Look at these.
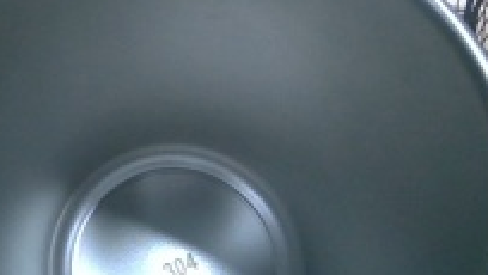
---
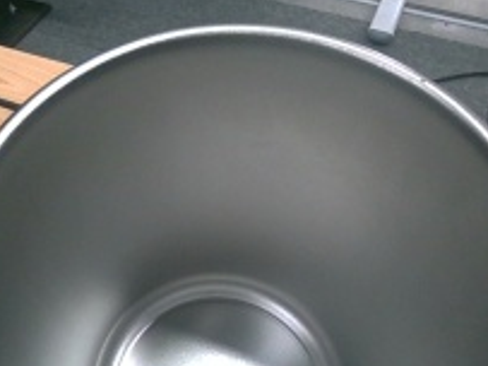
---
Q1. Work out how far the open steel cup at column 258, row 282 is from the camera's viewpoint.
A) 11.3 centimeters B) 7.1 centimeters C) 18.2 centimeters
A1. A

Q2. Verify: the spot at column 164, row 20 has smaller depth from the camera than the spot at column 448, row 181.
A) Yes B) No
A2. B

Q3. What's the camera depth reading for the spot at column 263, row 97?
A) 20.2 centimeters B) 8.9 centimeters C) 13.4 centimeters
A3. B

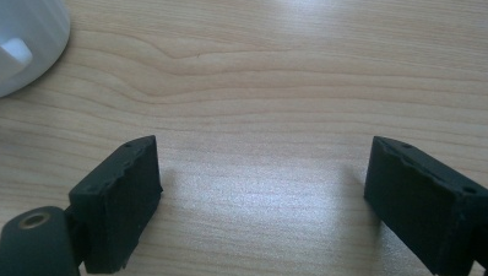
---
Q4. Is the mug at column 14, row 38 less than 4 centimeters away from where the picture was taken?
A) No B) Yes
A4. A

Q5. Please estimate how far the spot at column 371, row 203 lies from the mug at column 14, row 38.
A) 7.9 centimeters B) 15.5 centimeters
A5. B

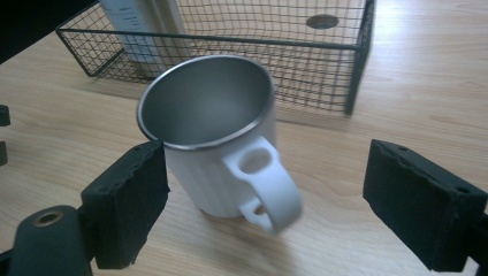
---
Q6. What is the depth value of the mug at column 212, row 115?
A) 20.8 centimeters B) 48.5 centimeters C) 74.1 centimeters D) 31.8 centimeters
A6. A

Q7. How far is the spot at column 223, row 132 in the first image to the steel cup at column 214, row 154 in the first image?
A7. 0.8 centimeters

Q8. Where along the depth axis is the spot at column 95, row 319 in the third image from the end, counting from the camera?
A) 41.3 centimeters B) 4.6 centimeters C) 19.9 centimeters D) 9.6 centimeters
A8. D

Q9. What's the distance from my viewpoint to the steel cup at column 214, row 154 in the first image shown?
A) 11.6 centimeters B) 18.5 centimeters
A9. A

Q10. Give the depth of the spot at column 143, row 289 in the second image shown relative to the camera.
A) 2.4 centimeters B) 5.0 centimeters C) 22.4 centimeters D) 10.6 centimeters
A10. D

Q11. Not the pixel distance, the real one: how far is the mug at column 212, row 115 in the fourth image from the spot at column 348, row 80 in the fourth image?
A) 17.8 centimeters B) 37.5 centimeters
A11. A

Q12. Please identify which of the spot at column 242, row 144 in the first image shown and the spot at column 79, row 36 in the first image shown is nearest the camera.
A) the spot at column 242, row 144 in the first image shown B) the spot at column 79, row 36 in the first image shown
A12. B

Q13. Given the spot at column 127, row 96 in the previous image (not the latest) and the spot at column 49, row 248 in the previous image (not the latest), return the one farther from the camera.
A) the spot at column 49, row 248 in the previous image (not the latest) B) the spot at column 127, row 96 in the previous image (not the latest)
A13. B

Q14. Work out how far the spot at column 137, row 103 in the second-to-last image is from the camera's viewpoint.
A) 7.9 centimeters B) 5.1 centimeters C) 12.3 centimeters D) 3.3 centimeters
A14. C

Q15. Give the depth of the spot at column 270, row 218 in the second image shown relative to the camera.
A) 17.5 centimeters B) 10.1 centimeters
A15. B

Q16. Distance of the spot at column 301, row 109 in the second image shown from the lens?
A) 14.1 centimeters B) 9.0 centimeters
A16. B

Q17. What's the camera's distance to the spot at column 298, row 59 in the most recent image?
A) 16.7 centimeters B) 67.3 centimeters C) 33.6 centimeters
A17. C

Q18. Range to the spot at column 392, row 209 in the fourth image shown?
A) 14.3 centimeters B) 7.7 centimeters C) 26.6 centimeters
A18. B

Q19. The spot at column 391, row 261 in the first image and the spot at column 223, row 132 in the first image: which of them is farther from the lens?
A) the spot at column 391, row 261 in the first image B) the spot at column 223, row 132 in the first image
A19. B

